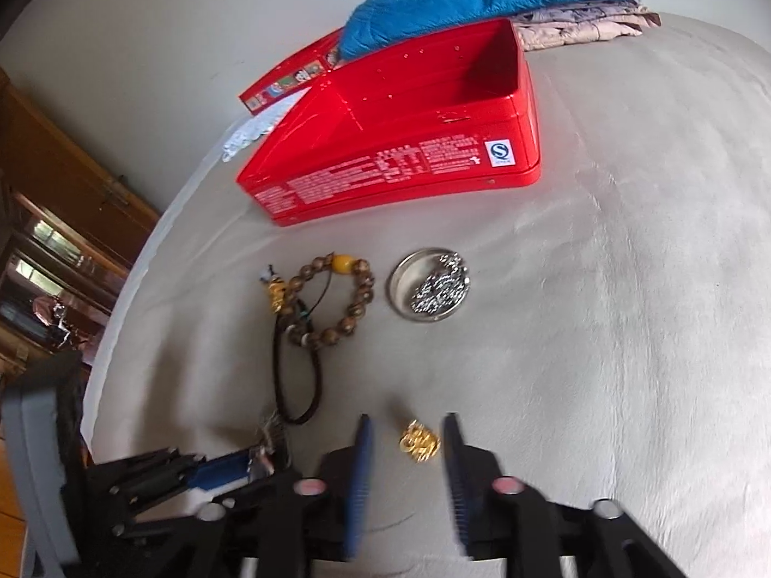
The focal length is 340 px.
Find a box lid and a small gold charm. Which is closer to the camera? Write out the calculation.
Box lid: pixel (291, 78), depth ≈ 46.7 cm
Small gold charm: pixel (420, 440), depth ≈ 15.2 cm
Depths: 15.2 < 46.7
Answer: small gold charm
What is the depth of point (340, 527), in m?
0.066
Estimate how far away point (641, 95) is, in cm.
18.6
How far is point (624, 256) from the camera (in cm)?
14.7
